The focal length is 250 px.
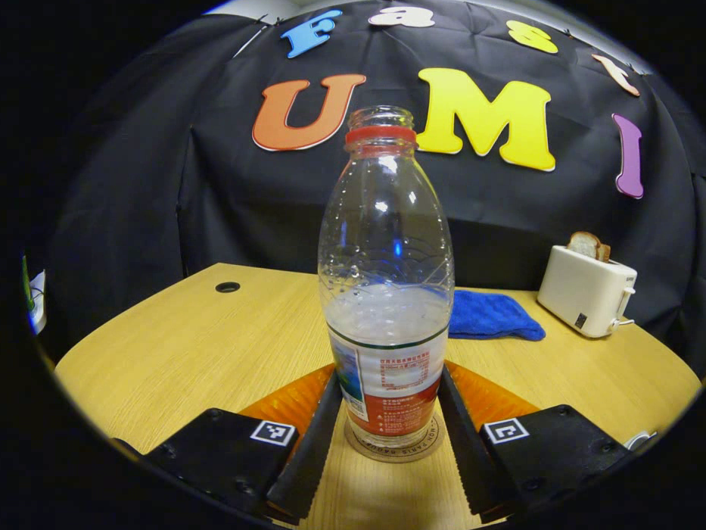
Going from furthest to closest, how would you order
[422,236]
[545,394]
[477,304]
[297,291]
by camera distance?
[297,291] → [477,304] → [545,394] → [422,236]

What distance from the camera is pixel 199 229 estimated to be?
0.619 metres

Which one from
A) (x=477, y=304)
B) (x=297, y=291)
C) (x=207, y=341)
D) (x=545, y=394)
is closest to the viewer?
(x=545, y=394)

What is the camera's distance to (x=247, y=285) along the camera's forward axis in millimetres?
460

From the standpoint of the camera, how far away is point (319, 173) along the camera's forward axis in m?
0.492

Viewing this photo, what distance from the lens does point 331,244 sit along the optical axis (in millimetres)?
90

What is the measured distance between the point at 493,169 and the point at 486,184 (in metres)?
0.042

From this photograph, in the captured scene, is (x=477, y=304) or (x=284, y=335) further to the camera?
(x=477, y=304)

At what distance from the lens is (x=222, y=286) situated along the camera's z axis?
44.5cm

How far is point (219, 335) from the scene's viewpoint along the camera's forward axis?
0.283 meters

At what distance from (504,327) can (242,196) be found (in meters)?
0.638

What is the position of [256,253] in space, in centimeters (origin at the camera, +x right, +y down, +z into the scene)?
(-25.0, -3.5, 59.2)

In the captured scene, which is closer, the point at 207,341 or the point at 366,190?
the point at 366,190

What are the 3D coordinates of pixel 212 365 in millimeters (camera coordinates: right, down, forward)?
(-166, 125, 220)

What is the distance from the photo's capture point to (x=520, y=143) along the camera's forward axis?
36.9 cm

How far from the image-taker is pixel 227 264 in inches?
23.35

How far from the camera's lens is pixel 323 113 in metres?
0.467

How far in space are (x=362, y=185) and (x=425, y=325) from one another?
63 mm

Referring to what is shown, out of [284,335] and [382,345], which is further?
[284,335]

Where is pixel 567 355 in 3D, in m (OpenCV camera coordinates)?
(0.301, 0.150, 0.221)

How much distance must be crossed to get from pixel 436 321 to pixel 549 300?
45.8 centimetres

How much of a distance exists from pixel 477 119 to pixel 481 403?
1.839ft

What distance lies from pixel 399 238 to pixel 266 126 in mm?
626
